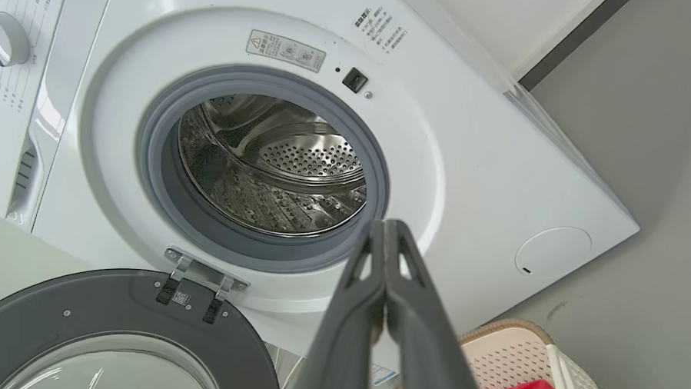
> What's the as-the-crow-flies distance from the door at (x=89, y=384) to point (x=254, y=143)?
Straight-line distance, the door at (x=89, y=384) to point (x=254, y=143): 582mm.
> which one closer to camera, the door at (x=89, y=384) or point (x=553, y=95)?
Looking at the door at (x=89, y=384) and point (x=553, y=95), the camera sits closer to the door at (x=89, y=384).
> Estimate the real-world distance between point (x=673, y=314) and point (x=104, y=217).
From point (x=673, y=314) to point (x=104, y=217) it is 797mm.
